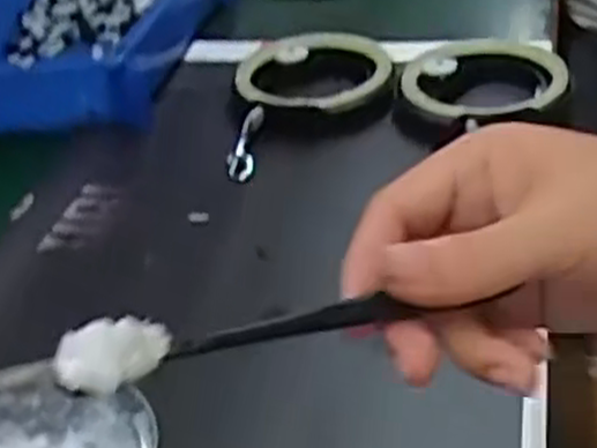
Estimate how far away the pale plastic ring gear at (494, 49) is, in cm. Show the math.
Edges: (400, 79), (569, 79)
Actual size ≈ 13.2 cm
Size in pixels = 569 − 400 = 169 px
Focal length ≈ 920 px
Distance from the camera = focal length × actual size / size in pixels = 920 × 13.2 / 169 = 71.9 cm
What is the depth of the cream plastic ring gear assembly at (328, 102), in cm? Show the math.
Edges: (234, 73), (392, 73)
Actual size ≈ 12.7 cm
Size in pixels = 392 − 234 = 158 px
Distance from the camera = focal length × actual size / size in pixels = 920 × 12.7 / 158 = 73.9 cm
